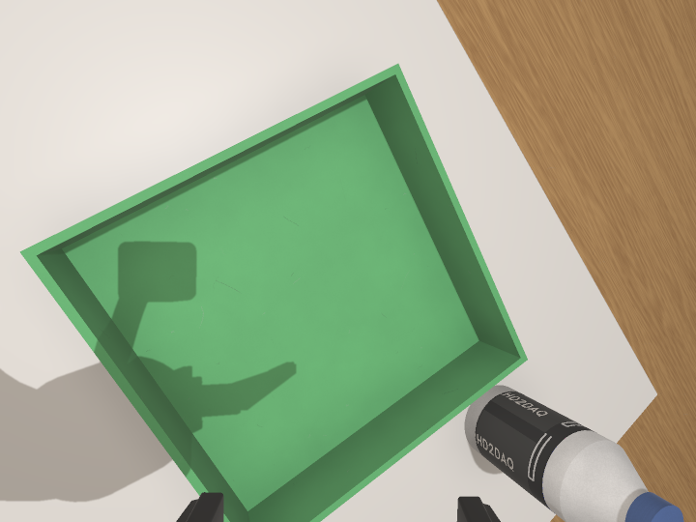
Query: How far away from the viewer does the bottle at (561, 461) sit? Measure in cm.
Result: 29.0 centimeters.
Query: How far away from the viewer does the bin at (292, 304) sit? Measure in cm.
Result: 31.5 centimeters.
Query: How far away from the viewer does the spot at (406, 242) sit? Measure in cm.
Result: 34.2 centimeters.
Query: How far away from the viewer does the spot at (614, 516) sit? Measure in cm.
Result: 26.5 centimeters.
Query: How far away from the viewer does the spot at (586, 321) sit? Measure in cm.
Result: 41.7 centimeters.
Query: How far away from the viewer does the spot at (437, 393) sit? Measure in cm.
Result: 33.6 centimeters.
